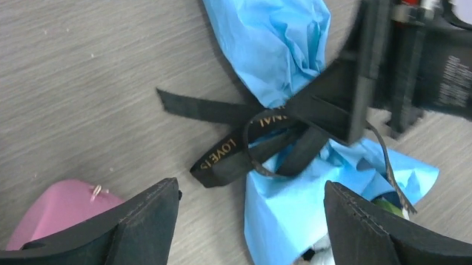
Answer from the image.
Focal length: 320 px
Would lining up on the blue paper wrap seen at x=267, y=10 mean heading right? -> yes
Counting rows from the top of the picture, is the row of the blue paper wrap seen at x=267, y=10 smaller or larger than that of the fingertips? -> smaller
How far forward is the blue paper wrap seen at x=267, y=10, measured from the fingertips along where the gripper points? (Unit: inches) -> 9.4 in
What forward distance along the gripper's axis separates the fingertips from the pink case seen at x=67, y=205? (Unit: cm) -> 3.7 cm
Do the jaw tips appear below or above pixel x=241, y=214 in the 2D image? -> above
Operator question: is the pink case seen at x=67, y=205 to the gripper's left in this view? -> yes
